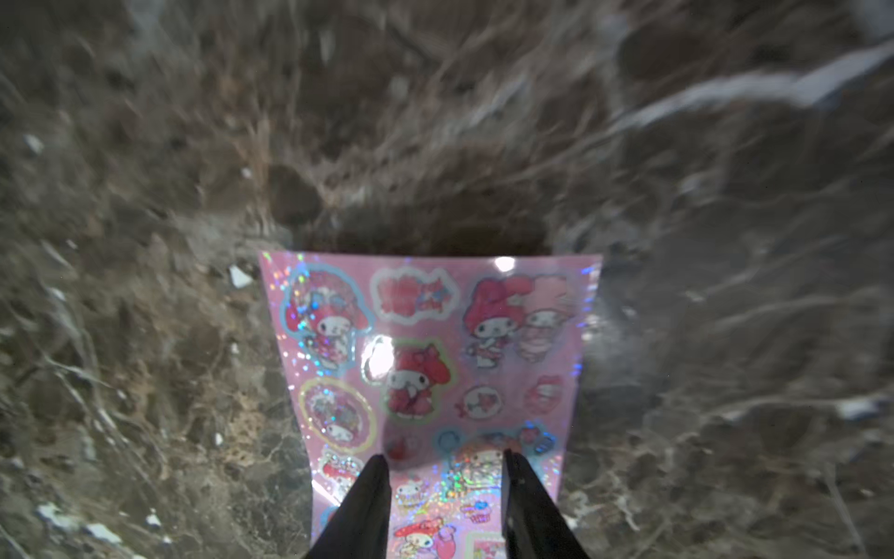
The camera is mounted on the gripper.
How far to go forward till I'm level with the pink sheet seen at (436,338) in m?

0.012 m.

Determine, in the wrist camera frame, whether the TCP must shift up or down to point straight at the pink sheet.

Up.

